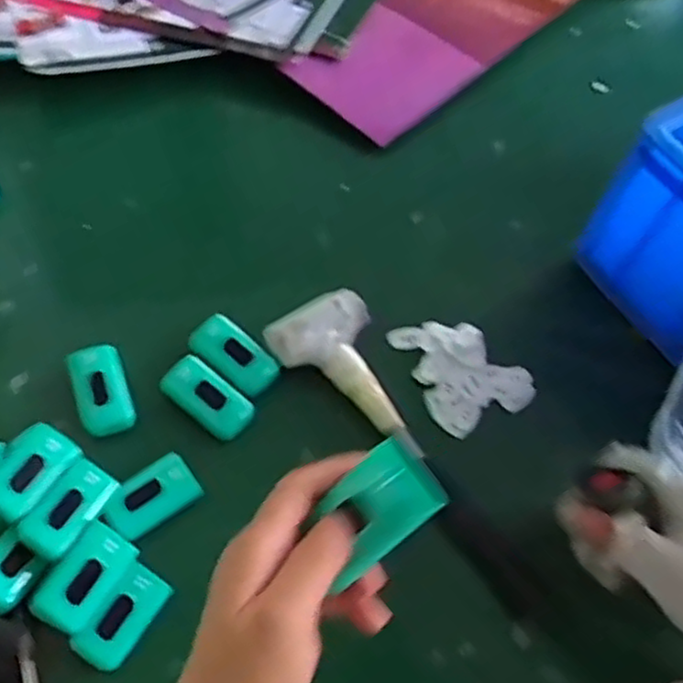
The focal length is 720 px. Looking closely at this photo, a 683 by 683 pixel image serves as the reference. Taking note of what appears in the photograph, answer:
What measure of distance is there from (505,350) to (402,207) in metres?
0.181

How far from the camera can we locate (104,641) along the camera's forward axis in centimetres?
43.3

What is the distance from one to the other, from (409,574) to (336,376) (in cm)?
15.5

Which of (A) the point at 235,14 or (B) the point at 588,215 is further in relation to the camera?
(A) the point at 235,14

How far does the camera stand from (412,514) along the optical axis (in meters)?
0.304

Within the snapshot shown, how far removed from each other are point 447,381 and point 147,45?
483 millimetres

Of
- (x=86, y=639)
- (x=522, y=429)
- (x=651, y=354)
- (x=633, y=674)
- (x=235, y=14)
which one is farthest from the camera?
(x=235, y=14)

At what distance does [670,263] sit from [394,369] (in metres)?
0.226

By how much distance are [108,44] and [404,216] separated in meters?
0.362

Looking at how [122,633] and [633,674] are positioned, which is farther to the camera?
[633,674]

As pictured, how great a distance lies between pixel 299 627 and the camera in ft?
0.898

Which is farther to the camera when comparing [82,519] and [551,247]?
[551,247]

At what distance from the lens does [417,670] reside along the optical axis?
0.491 m

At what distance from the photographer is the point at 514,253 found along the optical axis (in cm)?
67.9

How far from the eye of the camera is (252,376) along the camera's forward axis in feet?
1.811

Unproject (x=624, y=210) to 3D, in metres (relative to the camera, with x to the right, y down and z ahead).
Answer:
(0.220, -0.101, 0.601)

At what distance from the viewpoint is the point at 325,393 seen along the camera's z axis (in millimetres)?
555

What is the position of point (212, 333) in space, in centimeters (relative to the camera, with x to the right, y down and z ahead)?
(-10.2, -0.6, 56.0)

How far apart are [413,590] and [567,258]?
0.334m

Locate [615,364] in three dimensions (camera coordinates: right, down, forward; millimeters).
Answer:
(244, 23, 678)

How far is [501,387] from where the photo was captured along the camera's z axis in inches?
23.13

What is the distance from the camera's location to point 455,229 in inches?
27.43

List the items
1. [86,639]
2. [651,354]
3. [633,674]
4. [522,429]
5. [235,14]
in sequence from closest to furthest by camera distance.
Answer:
[86,639], [633,674], [522,429], [651,354], [235,14]
